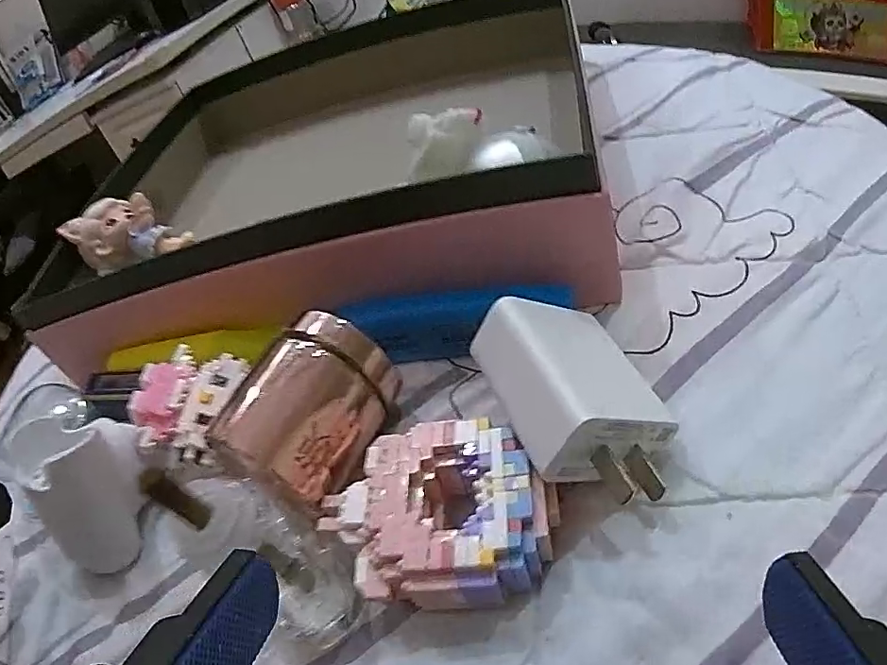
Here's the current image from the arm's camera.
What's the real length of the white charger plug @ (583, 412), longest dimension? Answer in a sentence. I'd say 2.6 inches.
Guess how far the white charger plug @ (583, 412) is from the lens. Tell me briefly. Depth: 5.5 inches.
